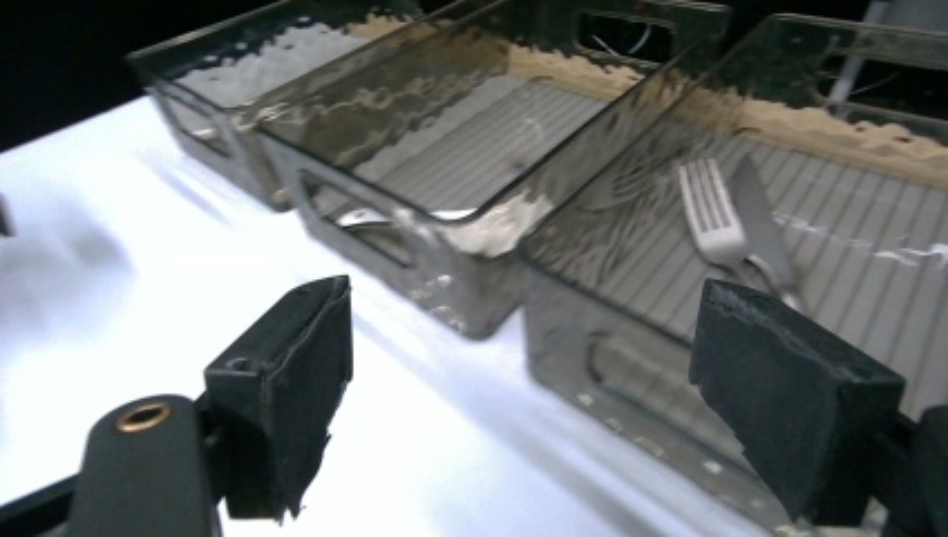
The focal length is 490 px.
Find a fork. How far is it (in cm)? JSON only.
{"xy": [716, 229], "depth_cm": 25.8}
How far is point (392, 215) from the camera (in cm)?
20.8
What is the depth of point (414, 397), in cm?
21.8
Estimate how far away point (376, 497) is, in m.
0.189
